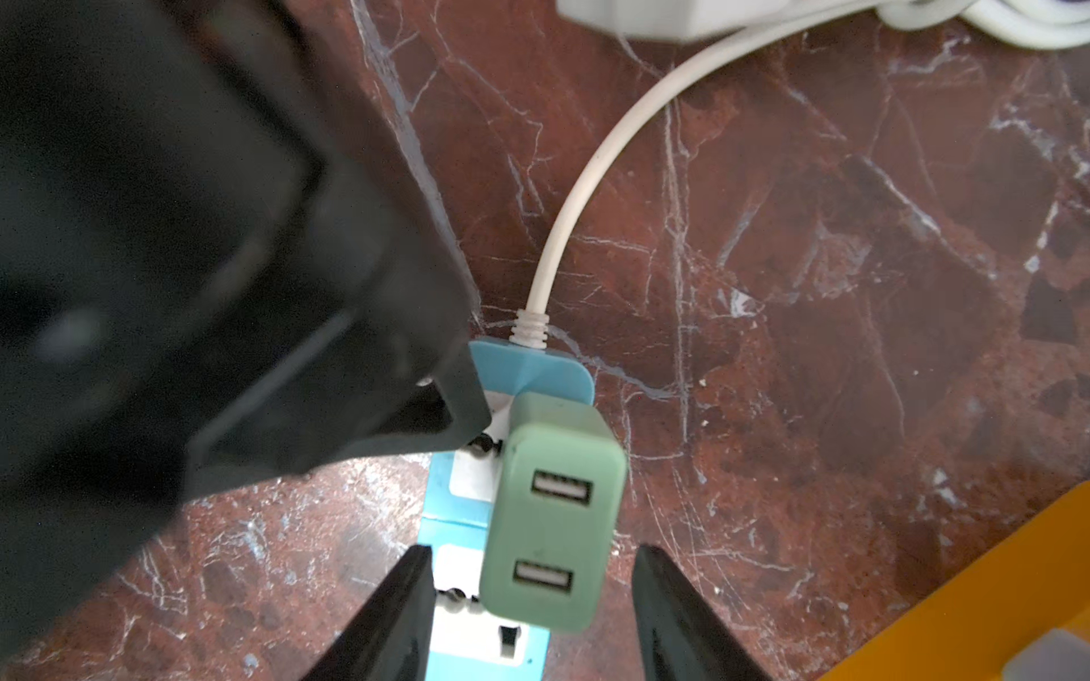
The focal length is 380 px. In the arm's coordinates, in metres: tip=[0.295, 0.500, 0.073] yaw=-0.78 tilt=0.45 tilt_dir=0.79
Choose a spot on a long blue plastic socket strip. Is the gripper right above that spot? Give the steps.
Long blue plastic socket strip: at (531, 371)
Going straight down, the gripper lands at: (535, 561)
Error right in the picture ≈ -0.002 m
Error up in the picture ≈ 0.042 m
Picture right, in the arm's axes = (cos(yaw), sin(yaw)) = (cos(-0.78), sin(-0.78)) = (0.711, -0.703)
Picture up, in the arm's axes = (-sin(yaw), cos(yaw)) = (0.703, 0.711)
Move = error right * picture right + error up * picture up = -0.002 * (0.711, -0.703) + 0.042 * (0.703, 0.711) = (0.028, 0.031) m
Goal = tip + move = (0.295, 0.500) + (0.028, 0.031) = (0.323, 0.531) m
Distance to move = sqrt(0.028^2 + 0.031^2) = 0.042 m
Lined up (within 0.02 m)? 0.042 >= 0.02, so no
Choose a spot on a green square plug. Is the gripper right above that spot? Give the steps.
Green square plug: at (554, 513)
Going straight down, the gripper lands at: (535, 561)
Error right in the picture ≈ 0.004 m
Error up in the picture ≈ 0.018 m
Picture right, in the arm's axes = (cos(yaw), sin(yaw)) = (cos(-0.78), sin(-0.78)) = (0.711, -0.703)
Picture up, in the arm's axes = (-sin(yaw), cos(yaw)) = (0.703, 0.711)
Move = error right * picture right + error up * picture up = 0.004 * (0.711, -0.703) + 0.018 * (0.703, 0.711) = (0.015, 0.010) m
Goal = tip + move = (0.295, 0.500) + (0.015, 0.010) = (0.310, 0.510) m
Distance to move = sqrt(0.015^2 + 0.010^2) = 0.018 m
Lined up (within 0.02 m)? 0.018 < 0.02, so yes
